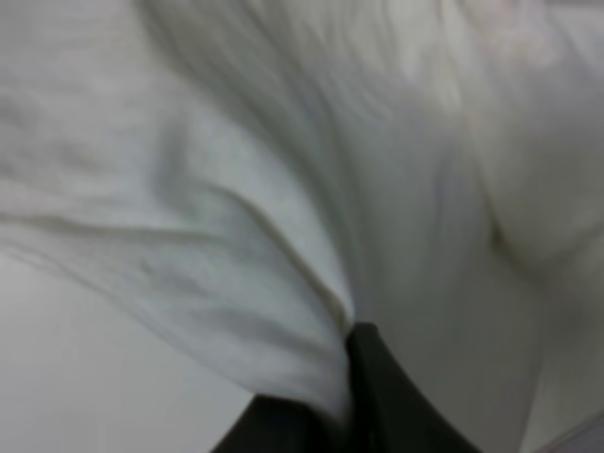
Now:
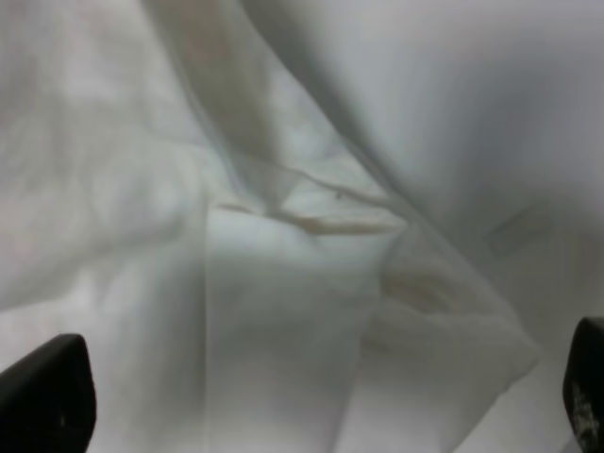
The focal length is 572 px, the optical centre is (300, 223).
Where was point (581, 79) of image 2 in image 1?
out of view
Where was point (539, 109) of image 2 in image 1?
out of view
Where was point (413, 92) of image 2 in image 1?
out of view
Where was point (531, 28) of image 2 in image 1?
out of view
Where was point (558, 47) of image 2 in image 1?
out of view
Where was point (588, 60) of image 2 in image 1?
out of view
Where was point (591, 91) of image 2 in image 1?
out of view
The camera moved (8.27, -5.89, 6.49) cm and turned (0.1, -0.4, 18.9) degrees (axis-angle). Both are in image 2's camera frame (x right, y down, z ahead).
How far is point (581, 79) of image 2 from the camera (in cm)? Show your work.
Same point in image 1: out of view, so can't triangulate
Depth by eye ≈ 22.6 cm
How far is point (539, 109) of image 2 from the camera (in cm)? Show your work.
Same point in image 1: out of view, so can't triangulate
Depth by eye ≈ 22.3 cm
